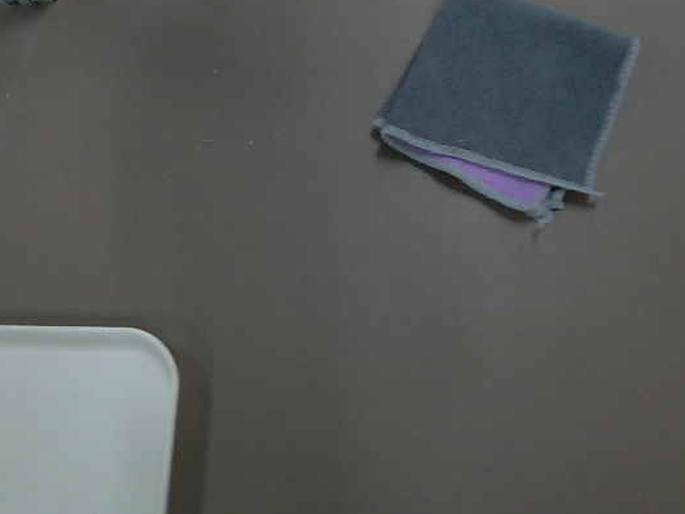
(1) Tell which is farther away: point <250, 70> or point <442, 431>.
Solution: point <250, 70>
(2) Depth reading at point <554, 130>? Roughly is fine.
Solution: about 14 inches
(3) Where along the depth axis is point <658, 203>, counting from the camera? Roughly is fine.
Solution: about 14 inches
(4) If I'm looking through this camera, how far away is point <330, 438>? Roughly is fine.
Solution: about 13 inches
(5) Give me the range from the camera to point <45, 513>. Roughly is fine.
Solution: about 13 inches
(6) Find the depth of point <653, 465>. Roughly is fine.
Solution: about 13 inches
